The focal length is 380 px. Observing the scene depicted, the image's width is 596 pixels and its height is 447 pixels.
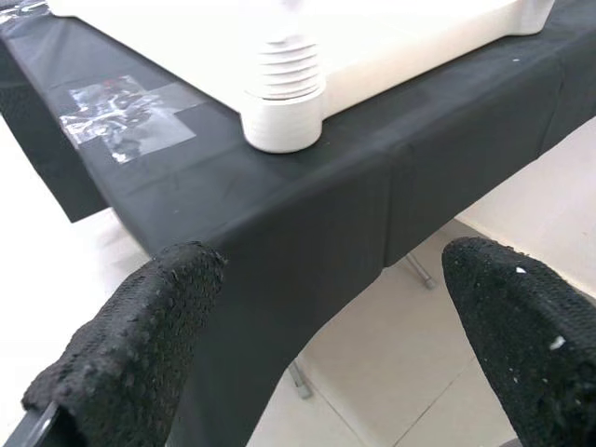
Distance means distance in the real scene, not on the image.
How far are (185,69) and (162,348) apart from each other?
0.316 m

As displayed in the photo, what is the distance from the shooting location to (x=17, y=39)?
0.456 m

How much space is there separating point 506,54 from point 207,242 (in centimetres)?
32.2

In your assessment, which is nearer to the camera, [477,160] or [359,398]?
[477,160]

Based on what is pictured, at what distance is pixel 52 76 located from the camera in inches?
14.50

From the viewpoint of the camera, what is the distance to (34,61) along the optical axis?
1.312ft

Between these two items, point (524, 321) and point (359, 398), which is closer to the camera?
point (524, 321)

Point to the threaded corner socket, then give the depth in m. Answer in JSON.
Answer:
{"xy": [284, 98], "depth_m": 0.221}

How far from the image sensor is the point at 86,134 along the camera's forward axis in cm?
28.6

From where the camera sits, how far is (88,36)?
0.445 meters

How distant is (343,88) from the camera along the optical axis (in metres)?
0.258

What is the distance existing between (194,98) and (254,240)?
17.2 cm

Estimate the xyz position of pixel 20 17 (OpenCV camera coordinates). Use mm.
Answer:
(-389, -287, 523)

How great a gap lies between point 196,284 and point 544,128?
16.32 inches

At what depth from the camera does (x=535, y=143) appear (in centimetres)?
38.4

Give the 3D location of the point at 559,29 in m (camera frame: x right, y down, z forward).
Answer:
(0.256, -0.194, 0.375)

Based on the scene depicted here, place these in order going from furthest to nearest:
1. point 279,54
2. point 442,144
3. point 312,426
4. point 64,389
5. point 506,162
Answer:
point 312,426, point 506,162, point 442,144, point 279,54, point 64,389

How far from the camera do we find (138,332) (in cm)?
6.2
